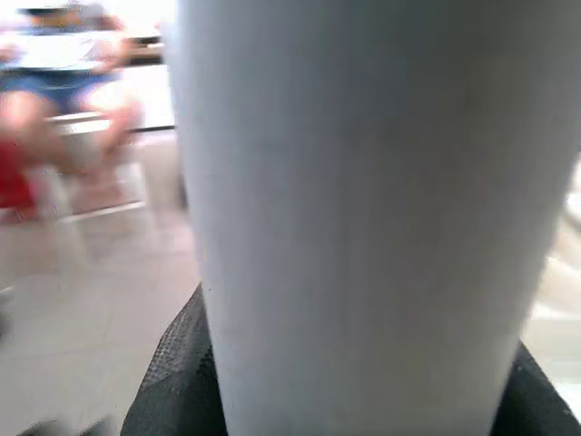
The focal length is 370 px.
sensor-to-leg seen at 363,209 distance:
4.9 cm.
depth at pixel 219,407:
6.1 cm.
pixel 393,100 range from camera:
4.4 cm.
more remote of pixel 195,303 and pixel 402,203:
Pixel 195,303.
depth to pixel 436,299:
5.5 cm.
